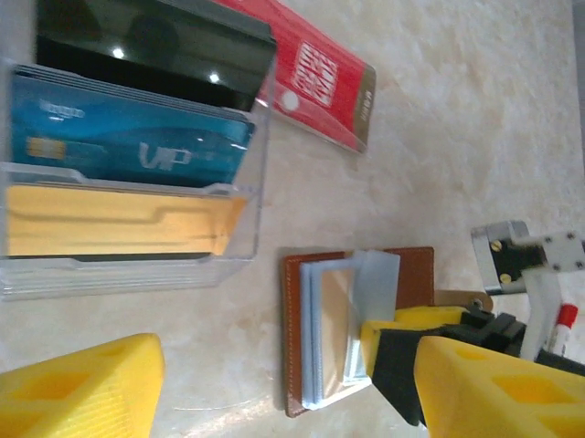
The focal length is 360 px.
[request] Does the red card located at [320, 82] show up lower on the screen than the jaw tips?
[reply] No.
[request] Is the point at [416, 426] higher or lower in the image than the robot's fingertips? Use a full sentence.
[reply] In the image, the point at [416, 426] appears lower than the robot's fingertips.
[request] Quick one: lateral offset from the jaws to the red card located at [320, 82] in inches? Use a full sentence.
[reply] The lateral offset of the red card located at [320, 82] from the gripper fingertips is 0.9 in to the right.
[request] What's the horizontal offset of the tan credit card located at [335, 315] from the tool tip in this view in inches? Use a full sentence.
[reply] Laterally, the tan credit card located at [335, 315] lies away from the gripper tips by 1.2 in to the right.
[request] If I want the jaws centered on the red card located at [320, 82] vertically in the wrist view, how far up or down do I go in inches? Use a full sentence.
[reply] In the gripper frame, the red card located at [320, 82]'s up/down displacement from the approach line is 1.9 in up.
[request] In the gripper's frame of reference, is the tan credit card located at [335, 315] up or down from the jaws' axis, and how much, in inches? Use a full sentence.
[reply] The up/down move of the end effector in its own frame that lines it up with the tan credit card located at [335, 315] is 3.7 in down.
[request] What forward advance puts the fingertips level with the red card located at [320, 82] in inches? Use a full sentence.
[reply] Measured along the approach axis, the fingertips are short of the red card located at [320, 82] by 8.0 in.
